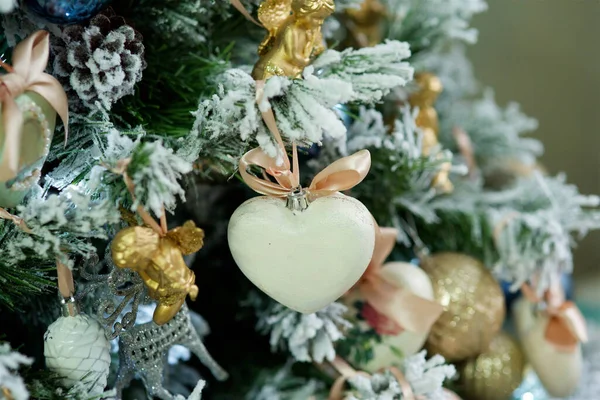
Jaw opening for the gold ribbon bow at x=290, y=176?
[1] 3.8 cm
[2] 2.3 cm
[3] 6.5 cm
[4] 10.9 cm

[3]

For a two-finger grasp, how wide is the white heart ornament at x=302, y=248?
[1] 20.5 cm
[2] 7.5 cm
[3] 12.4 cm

[2]

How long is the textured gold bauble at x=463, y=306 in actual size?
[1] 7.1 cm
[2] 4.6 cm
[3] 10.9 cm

[1]

